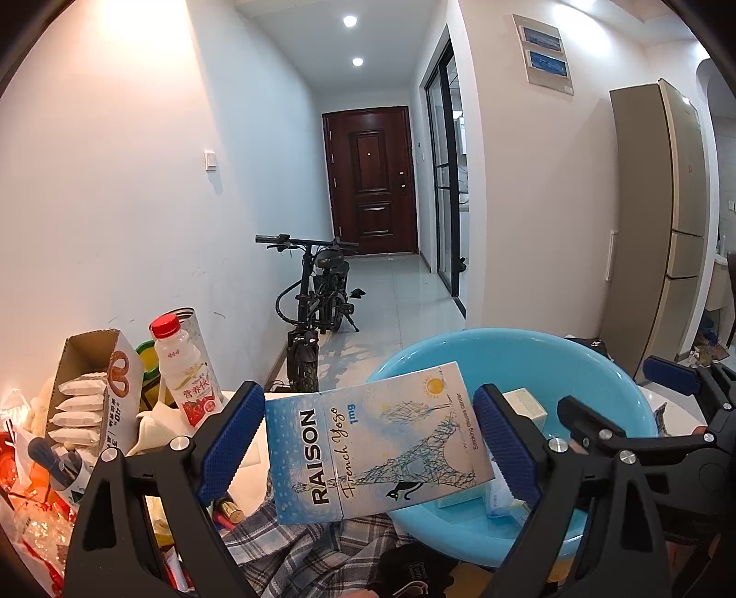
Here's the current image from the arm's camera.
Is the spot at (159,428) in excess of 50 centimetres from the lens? no
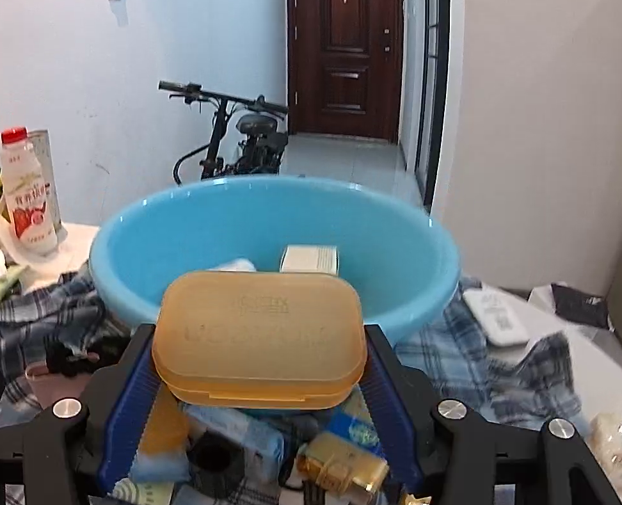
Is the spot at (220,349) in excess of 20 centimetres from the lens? no
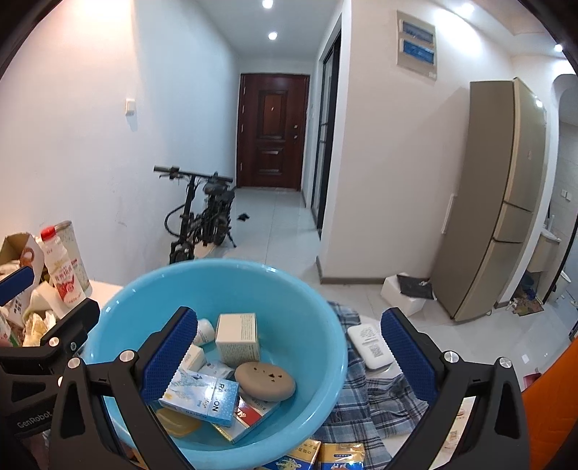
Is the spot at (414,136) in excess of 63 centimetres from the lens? yes
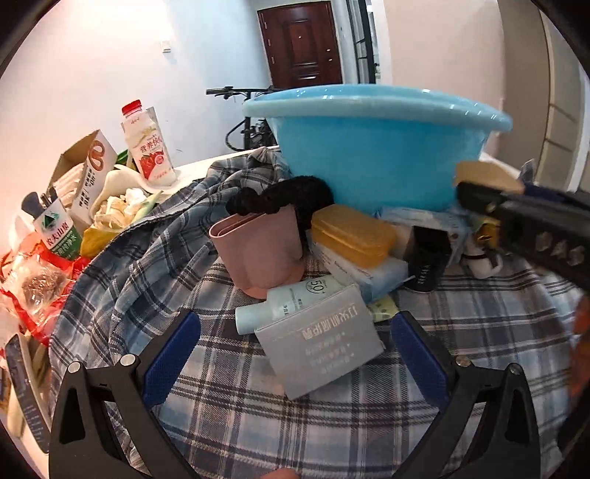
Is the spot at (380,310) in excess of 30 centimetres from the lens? no
